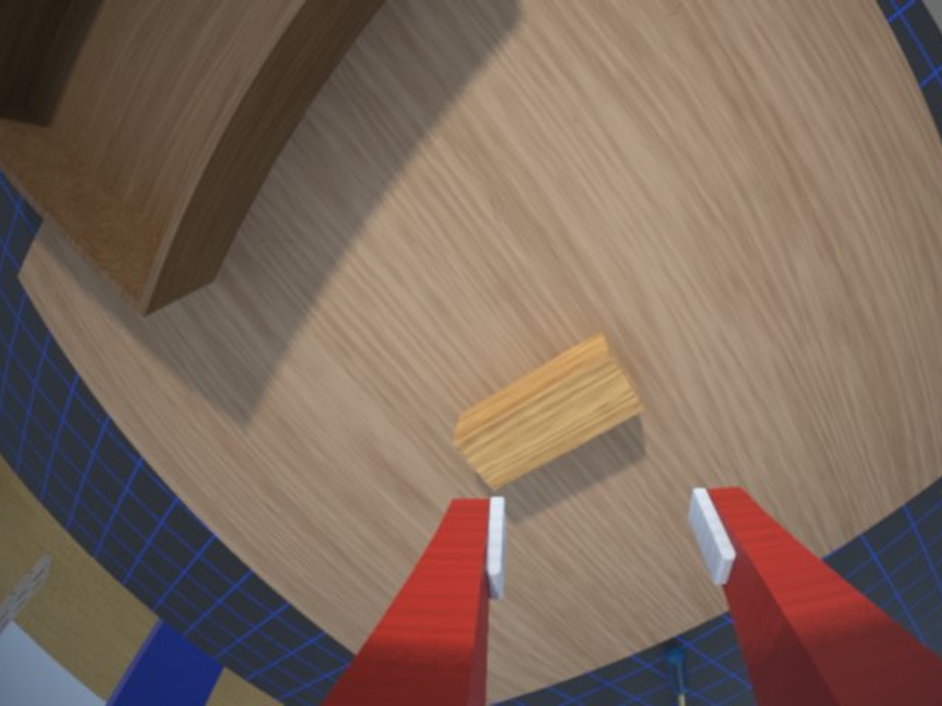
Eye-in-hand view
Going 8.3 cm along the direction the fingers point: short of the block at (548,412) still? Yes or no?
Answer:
Yes
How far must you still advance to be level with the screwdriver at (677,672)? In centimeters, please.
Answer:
Approx. 12.3 cm
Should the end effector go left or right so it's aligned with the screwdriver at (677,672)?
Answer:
Right
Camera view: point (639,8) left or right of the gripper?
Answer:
Right
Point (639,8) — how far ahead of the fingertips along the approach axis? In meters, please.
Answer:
Approx. 0.142 m
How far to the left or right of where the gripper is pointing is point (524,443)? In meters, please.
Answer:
0.012 m left
